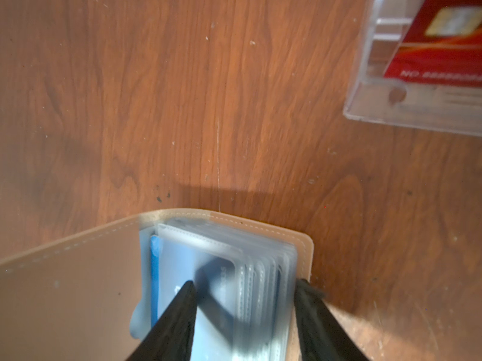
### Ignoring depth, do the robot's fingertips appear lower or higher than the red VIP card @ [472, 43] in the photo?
The robot's fingertips are lower in the photo.

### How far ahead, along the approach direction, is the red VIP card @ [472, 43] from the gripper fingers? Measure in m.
Only counting the approach direction, the red VIP card @ [472, 43] is forward of the fingertip plane by 0.007 meters.

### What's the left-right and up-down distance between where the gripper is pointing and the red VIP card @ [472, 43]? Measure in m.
Lining the jaws up with the red VIP card @ [472, 43] requires a translation of 0.065 meters right and 0.094 meters up.

